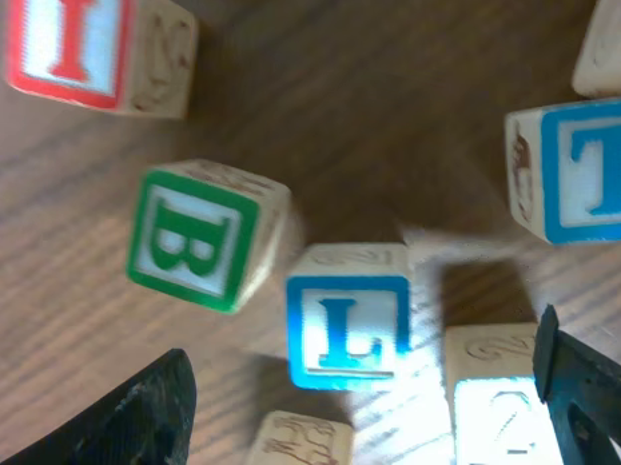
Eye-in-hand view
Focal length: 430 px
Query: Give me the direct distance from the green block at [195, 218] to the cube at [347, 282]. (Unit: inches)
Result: Around 1.5 inches.
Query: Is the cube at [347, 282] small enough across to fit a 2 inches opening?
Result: Yes.
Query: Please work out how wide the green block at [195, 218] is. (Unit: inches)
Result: Around 1.1 inches.
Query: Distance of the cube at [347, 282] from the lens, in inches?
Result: Around 4.0 inches.
